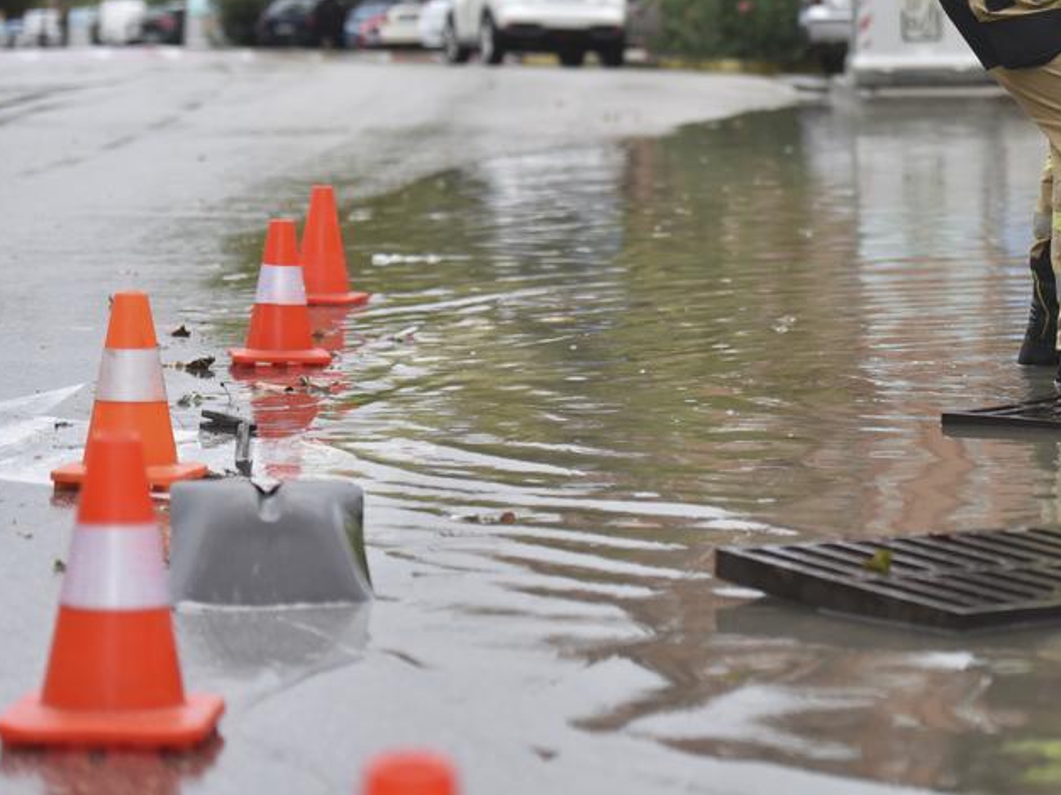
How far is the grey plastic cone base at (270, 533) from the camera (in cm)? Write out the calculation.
Opposite edges: (168, 540), (365, 540)
Actual span ≈ 34.2 cm
Span in the image = 365 - 168 = 197 px
Focal length ≈ 3160 px
Depth = focal length × actual span / span in the image = 3160 × 34.2 / 197 = 548.6 cm
